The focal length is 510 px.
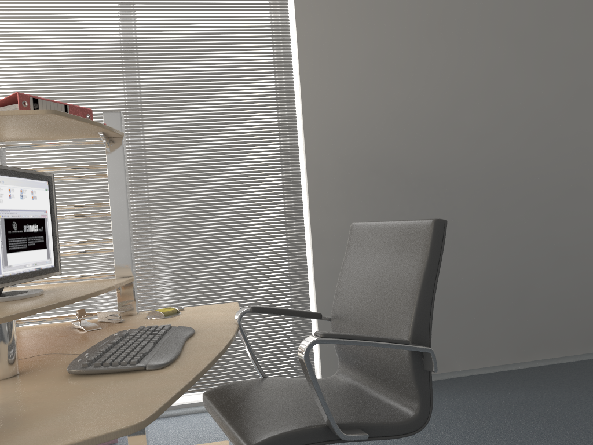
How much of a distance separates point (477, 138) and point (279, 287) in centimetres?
159

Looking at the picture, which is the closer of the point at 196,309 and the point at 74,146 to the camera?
the point at 196,309

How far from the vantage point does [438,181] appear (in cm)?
326

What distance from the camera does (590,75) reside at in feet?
11.3

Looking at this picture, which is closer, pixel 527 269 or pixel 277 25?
pixel 277 25

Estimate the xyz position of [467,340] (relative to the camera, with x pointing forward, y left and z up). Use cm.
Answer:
(329, -110, -76)

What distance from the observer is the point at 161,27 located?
119 inches

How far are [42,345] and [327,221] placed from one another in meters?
1.84

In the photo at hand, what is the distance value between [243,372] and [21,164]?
1.75 metres

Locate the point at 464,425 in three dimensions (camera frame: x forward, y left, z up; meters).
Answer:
(2.53, -0.83, -1.00)

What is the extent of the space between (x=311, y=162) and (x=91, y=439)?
7.86 ft

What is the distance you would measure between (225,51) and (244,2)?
0.33 metres

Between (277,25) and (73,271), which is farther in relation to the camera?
(277,25)

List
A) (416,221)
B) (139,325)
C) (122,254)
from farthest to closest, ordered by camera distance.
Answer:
(122,254)
(139,325)
(416,221)

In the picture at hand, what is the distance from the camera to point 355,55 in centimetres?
316

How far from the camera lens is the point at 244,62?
10.2 ft

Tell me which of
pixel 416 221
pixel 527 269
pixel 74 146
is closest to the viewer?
pixel 416 221

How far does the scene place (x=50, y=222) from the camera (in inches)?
72.0

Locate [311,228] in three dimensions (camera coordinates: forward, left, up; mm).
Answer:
(3109, -89, -37)

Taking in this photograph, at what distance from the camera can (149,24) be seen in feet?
9.88

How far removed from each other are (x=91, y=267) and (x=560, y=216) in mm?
2982

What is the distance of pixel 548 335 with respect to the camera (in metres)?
3.39

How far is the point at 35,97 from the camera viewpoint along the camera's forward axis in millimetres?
1702
